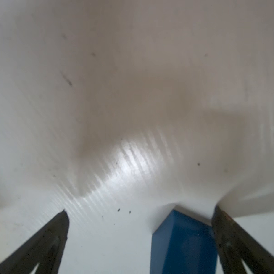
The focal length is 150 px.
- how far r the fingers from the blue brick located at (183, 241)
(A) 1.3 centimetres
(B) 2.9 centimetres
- B
